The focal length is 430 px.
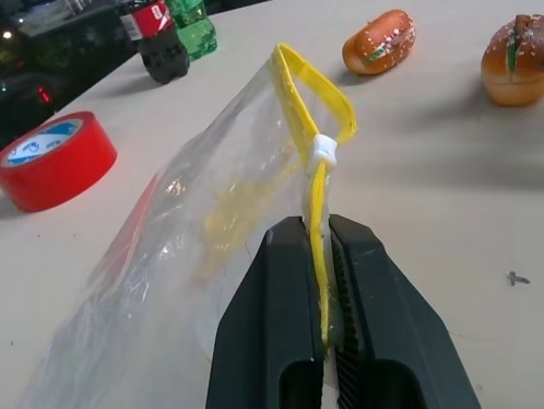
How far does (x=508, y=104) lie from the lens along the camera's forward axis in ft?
0.871

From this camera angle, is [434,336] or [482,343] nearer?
[434,336]

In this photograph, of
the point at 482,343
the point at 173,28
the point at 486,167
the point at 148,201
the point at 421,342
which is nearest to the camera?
the point at 421,342

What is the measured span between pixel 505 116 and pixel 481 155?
4.1 cm

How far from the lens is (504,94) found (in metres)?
0.262

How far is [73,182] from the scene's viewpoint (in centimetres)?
39.0

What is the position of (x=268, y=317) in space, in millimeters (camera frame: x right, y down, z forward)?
(-1, 17, 65)

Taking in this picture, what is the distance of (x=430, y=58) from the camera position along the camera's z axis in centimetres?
35.0

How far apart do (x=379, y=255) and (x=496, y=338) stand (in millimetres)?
112

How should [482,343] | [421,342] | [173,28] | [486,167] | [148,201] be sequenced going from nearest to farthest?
[421,342] < [482,343] < [486,167] < [148,201] < [173,28]

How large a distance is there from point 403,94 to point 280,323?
294 millimetres

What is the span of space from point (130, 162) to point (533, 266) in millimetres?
339

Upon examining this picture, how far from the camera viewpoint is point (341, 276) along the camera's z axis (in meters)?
0.074

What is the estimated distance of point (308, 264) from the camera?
0.074m

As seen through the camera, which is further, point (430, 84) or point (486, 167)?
point (430, 84)

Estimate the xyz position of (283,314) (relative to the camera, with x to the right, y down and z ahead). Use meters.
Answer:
(0.002, 0.017, 0.065)

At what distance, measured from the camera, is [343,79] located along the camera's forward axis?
38.0 cm

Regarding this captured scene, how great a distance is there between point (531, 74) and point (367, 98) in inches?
4.64

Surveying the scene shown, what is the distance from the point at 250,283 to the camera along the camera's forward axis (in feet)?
0.242

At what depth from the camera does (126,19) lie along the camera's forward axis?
1.638 ft

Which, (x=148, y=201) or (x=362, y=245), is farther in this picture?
(x=148, y=201)

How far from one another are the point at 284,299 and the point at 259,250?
1.4cm

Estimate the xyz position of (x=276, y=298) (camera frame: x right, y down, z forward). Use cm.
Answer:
(0.1, 1.5, 6.7)
